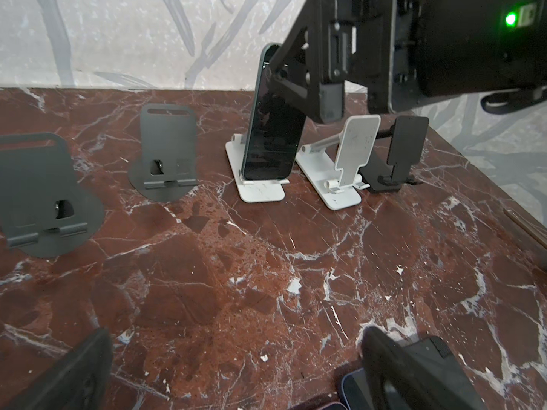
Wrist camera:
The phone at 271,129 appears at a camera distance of 12 inches.
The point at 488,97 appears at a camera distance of 6 inches.
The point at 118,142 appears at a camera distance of 12 inches.
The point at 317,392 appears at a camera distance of 9 inches.
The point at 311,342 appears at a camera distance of 10 inches.
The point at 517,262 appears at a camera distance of 18 inches.
